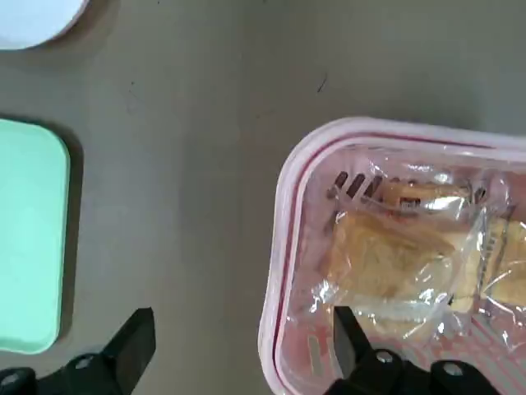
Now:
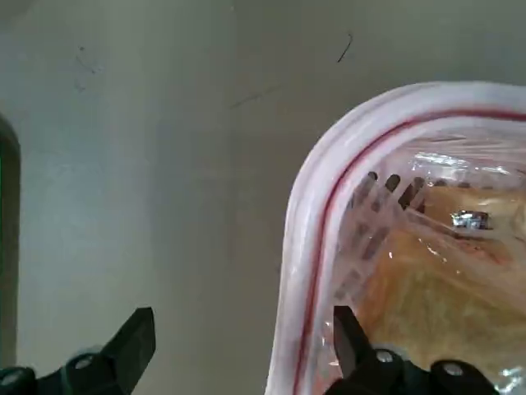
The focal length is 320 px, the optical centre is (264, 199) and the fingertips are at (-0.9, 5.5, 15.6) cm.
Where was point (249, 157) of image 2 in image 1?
[252, 162]
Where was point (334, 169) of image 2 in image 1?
[299, 167]
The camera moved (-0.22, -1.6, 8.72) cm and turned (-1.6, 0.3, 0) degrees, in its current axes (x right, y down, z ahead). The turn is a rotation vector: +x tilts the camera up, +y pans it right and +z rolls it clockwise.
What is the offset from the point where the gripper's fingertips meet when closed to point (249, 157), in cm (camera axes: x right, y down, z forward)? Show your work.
Match in image 1: (252, 162)
Lens distortion: small
With the camera's turn undone = (252, 162) rotated by (1.6, -0.3, 0) degrees = (250, 153)
Shift in y = 153 - 157 = -4 px, too small to triangulate
Depth by eye ≈ 24.6 cm
Right of the camera = (x - centre x) · depth / focal length = (249 - 264) · 24.6 / 320 = -1.2 cm
Down from the camera = (y - centre y) · depth / focal length = (157 - 199) · 24.6 / 320 = -3.2 cm
Offset = (right, down, depth) - fingertips = (-1.2, -3.2, 24.6) - (-0.9, 5.5, 15.6) = (-0.3, -8.7, 9.0) cm
Between the fingers? no
